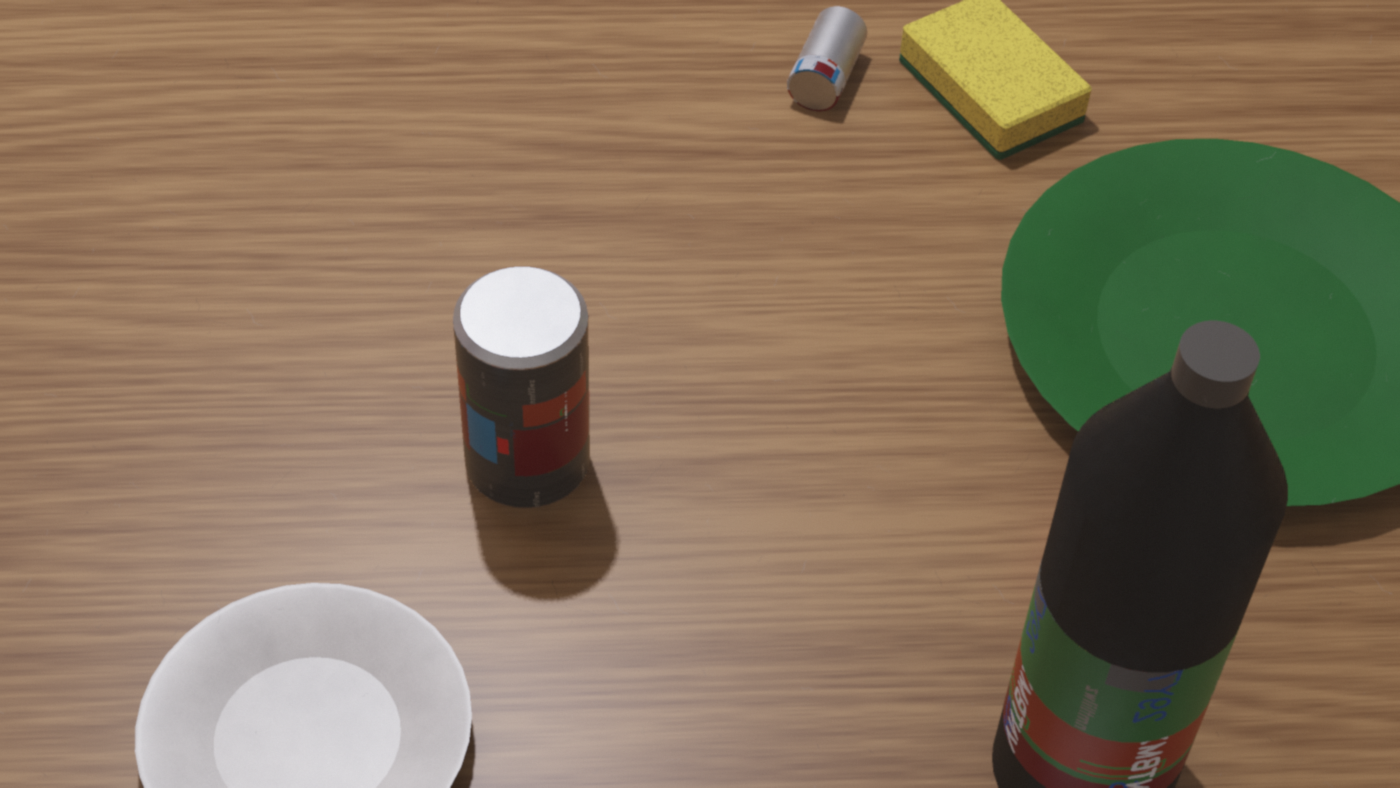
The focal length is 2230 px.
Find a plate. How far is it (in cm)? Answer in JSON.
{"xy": [1237, 263], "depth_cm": 128.2}
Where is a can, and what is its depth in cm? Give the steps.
Location: (523, 385)
Edge pixels: (459, 388), (588, 387)
Apparent size = sqrt((588 - 459)^2 + (388 - 387)^2) = 129 px
Actual size ≈ 6.4 cm
Depth = focal length * actual size / apparent size = 2230 * 6.4 / 129 = 110.6 cm
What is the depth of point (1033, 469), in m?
1.19
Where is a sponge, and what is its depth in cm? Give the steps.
Location: (994, 75)
Edge pixels: (933, 13), (1055, 134)
Apparent size = sqrt((1055 - 933)^2 + (134 - 13)^2) = 172 px
Actual size ≈ 10.9 cm
Depth = focal length * actual size / apparent size = 2230 * 10.9 / 172 = 141.3 cm
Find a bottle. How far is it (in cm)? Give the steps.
Location: (1144, 576)
Edge pixels: (1048, 537), (1253, 592)
Apparent size = sqrt((1253 - 1048)^2 + (592 - 537)^2) = 212 px
Actual size ≈ 8.5 cm
Depth = focal length * actual size / apparent size = 2230 * 8.5 / 212 = 89.4 cm
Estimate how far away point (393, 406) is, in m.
1.20
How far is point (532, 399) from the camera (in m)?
1.09
